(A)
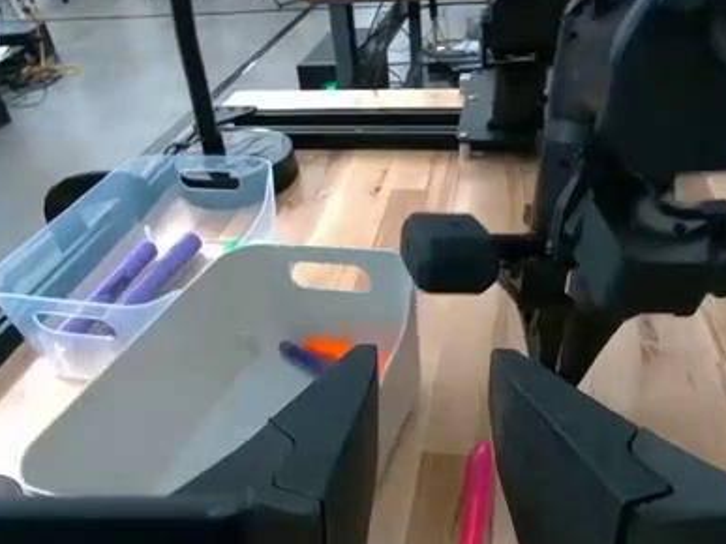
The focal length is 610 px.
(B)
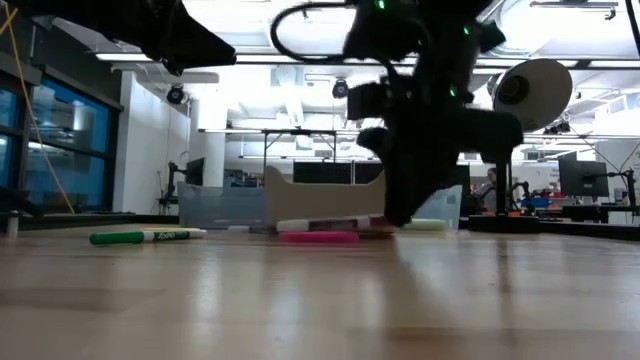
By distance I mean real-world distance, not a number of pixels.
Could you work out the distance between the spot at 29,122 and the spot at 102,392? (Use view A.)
3878 millimeters
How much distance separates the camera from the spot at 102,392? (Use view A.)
315 millimeters
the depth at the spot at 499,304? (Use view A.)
454 millimeters
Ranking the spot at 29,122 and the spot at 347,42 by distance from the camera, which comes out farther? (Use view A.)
the spot at 29,122
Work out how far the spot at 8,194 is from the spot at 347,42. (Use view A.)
1931 millimeters
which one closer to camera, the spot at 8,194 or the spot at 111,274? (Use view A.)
the spot at 111,274
